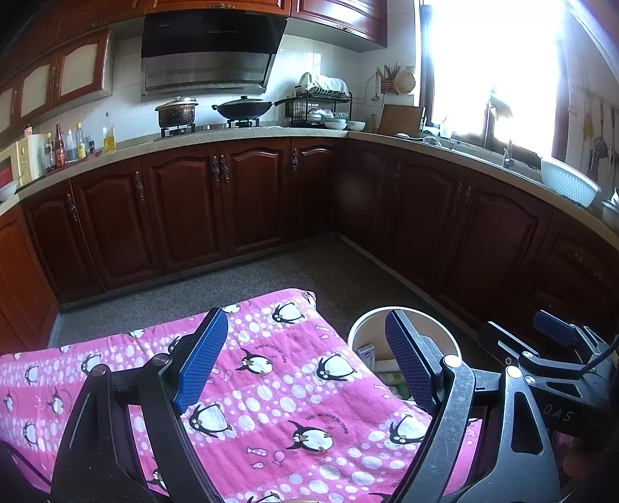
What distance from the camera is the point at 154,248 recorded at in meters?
1.09

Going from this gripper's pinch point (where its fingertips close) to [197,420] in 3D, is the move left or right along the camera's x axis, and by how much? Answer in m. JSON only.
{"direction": "left", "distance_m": 0.141}

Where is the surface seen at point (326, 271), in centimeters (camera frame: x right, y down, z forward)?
(12.4, 11.1, 146.5)

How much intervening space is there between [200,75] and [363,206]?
1.42 meters

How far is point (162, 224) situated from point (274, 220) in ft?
2.16

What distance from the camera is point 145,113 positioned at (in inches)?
43.68

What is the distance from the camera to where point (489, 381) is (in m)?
0.06

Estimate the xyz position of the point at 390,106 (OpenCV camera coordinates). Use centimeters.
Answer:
(68.7, -119.4, 159.2)

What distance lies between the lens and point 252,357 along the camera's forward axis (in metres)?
0.33

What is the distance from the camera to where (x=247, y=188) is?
4.070ft

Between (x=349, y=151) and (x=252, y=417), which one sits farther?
(x=349, y=151)

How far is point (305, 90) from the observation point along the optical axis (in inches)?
56.53

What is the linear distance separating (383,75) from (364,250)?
1.47m

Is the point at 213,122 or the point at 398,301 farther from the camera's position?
the point at 213,122

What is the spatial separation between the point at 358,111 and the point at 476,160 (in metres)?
1.47

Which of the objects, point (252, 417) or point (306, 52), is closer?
point (252, 417)

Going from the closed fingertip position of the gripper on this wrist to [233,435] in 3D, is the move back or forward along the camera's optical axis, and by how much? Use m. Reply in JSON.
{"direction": "forward", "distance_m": 0.092}

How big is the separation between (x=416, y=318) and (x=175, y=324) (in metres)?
0.54

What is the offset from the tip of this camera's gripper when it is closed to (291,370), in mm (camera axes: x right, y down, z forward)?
(-21, 136, 187)

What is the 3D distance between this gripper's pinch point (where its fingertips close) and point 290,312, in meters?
0.30

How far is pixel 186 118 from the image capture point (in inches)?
40.88

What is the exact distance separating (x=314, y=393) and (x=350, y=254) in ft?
4.58

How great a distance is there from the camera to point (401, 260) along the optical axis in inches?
51.16

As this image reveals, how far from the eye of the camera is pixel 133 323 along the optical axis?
0.95 m

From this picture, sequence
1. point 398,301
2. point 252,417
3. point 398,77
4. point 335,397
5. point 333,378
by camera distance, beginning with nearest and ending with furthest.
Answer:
1. point 252,417
2. point 335,397
3. point 333,378
4. point 398,301
5. point 398,77

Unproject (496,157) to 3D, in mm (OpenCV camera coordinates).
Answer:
(1164, -584, 1023)

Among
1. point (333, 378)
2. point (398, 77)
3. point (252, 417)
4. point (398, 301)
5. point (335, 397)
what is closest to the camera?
point (252, 417)
